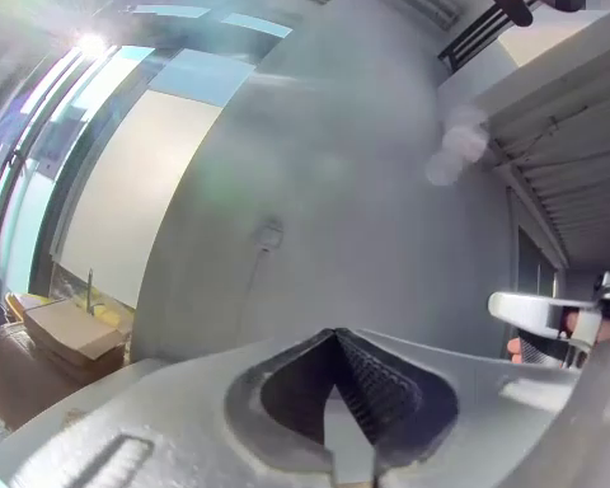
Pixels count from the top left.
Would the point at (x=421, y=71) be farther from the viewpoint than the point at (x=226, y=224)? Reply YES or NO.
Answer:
YES
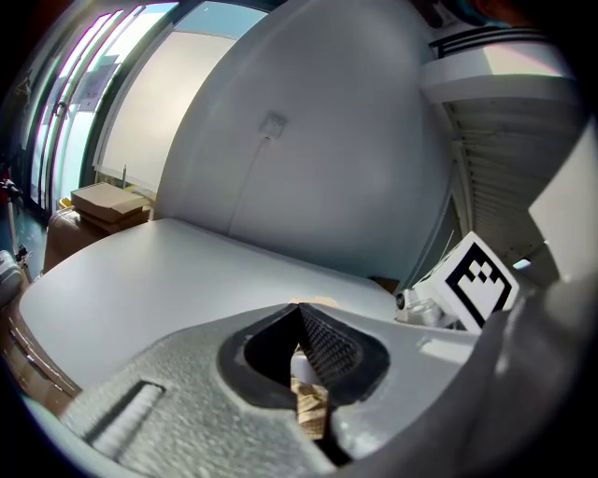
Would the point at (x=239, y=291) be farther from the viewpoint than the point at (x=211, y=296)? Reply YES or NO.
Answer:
YES
